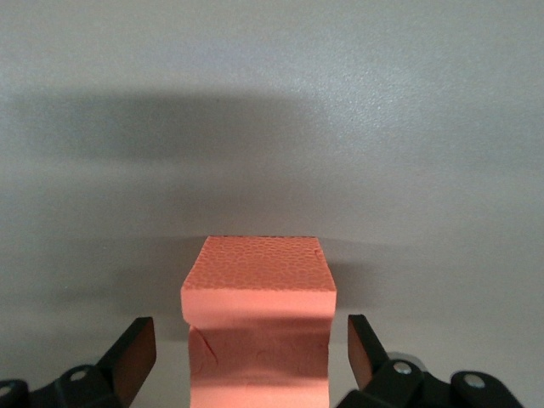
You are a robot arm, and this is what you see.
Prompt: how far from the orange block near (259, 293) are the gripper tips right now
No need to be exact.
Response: 2 inches

